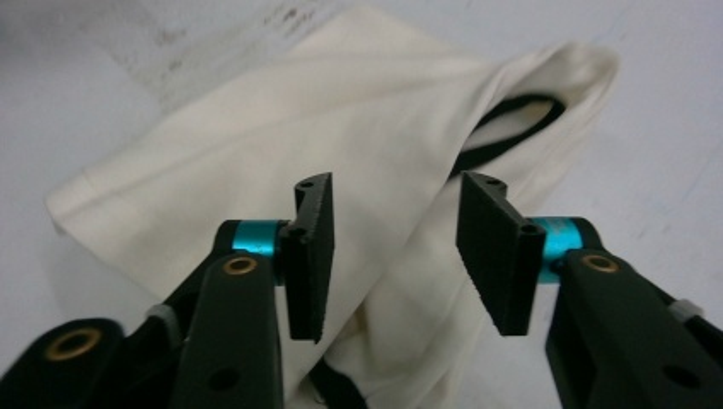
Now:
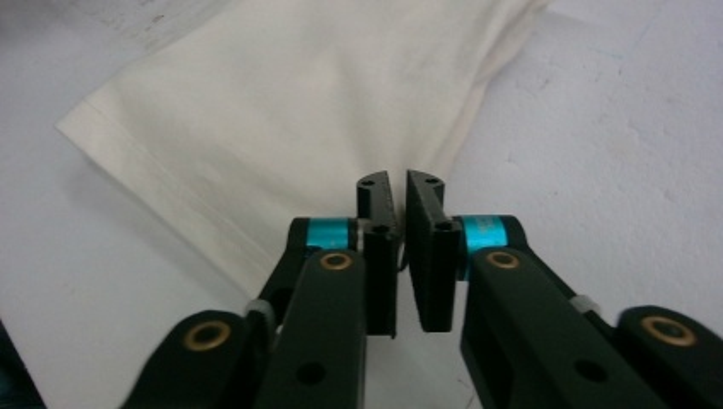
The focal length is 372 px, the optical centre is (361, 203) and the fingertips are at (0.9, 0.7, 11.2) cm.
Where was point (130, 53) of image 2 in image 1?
[141, 104]
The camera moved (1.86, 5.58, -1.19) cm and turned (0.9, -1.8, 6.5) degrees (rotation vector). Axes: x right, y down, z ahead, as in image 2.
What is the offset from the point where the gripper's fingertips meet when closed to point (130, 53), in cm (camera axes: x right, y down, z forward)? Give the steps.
In image 1: (141, 104)
Lens distortion: small
Corrected for the turn = (141, 104) rotated by (-0.9, 1.8, -6.5) degrees = (148, 136)
Disparity in y = 136 - 53 = 83 px
Pixels from centre = 136 - 203 = -67 px
Depth = (focal length × move down - pixels from centre × move ahead) / disparity = (372 × 5.58 - (-67) × (-1.19)) / 83 = (2075.76 - 79.73) / 83 = 1996.03 / 83 = 24.0 cm
Right of the camera ≈ -15.0 cm
Down from the camera ≈ -9.8 cm
From the fingertips = (right, down, depth) - fingertips = (-15.0, -9.8, 24.0) - (0.9, 0.7, 11.2) = (-15.9, -10.5, 12.8) cm
Between the fingers? no
